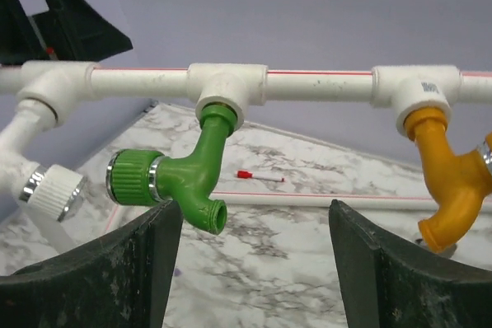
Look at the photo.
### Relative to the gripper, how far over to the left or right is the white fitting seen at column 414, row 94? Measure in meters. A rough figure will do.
0.11 m to the right

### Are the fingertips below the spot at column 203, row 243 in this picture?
No

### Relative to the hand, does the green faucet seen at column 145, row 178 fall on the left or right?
Left

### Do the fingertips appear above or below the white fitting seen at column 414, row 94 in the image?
Below

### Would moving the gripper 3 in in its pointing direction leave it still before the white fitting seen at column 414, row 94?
Yes

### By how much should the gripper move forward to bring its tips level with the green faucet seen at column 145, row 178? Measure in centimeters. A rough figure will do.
4 cm

